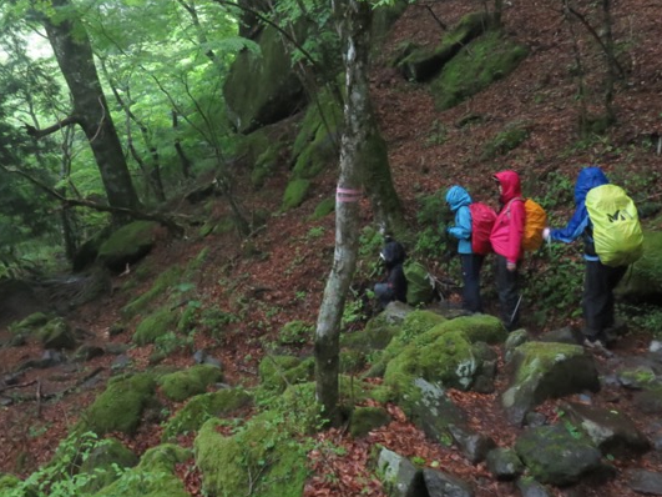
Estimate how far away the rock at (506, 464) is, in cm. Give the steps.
Opposite edges: (485, 464), (523, 464)
True size: about 27.4 cm
Size in pixels = 523 - 485 = 38 px
Focal length: about 520 px
Depth = focal length * true size / size in pixels = 520 * 27.4 / 38 = 374.9 cm
